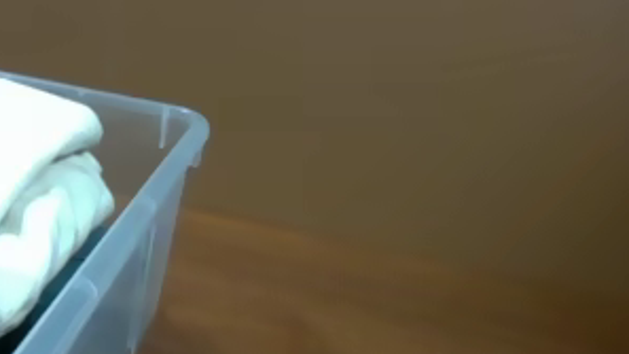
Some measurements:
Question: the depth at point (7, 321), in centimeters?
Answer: 25.6 centimeters

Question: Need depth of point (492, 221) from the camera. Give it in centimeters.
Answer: 61.7 centimeters

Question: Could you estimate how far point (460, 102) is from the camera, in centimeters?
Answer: 58.3 centimeters

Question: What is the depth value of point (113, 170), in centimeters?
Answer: 45.3 centimeters

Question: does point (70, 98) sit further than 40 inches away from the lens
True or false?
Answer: false

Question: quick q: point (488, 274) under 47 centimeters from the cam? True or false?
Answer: false

